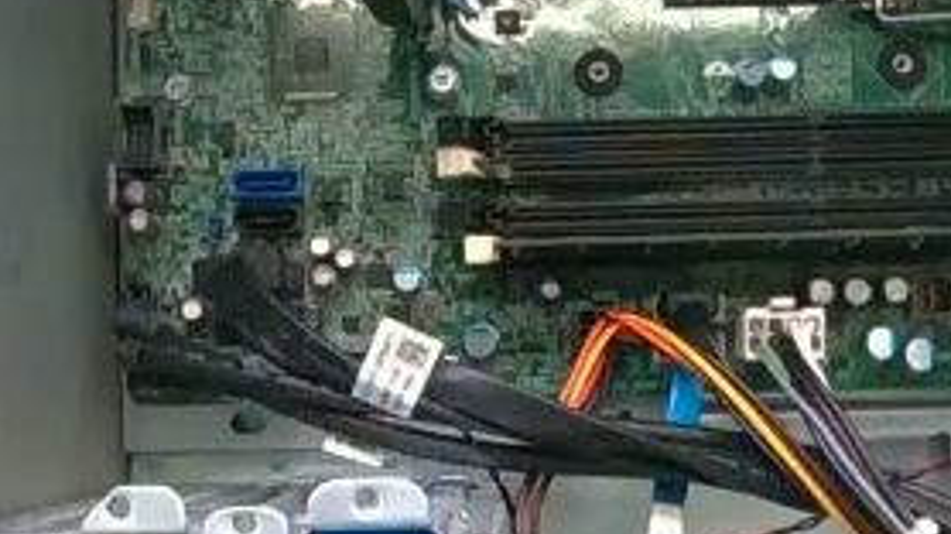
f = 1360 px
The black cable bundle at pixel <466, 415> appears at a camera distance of 10.9 inches.
